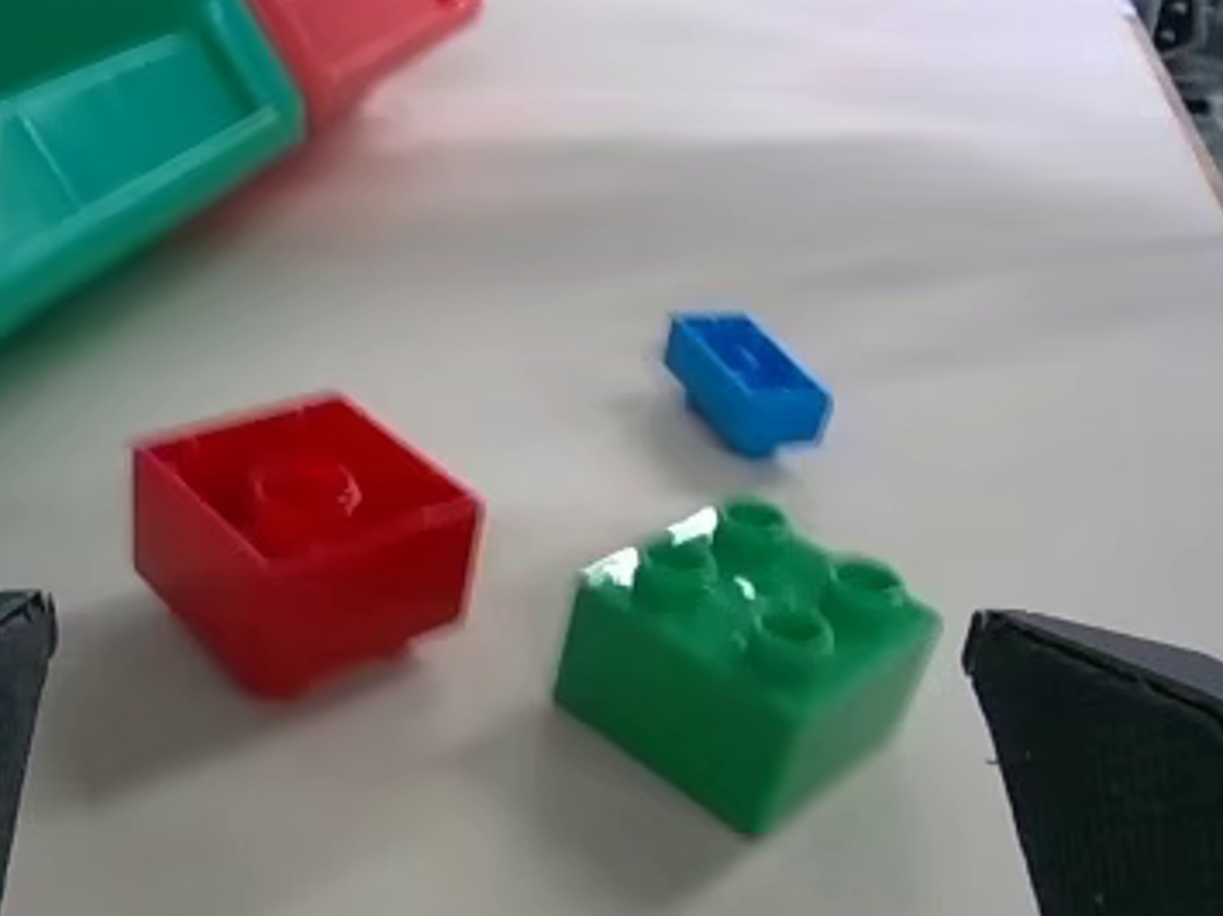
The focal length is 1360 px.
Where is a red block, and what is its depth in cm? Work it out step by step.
Pixel: (304, 538)
Edge pixels: (151, 587), (477, 498)
Apparent size = sqrt((477 - 151)^2 + (587 - 498)^2) = 338 px
Physical size: about 4.4 cm
Distance = focal length * physical size / apparent size = 1360 * 4.4 / 338 = 17.7 cm
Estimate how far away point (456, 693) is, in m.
0.175
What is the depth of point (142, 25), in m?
0.256
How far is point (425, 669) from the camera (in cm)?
17.8
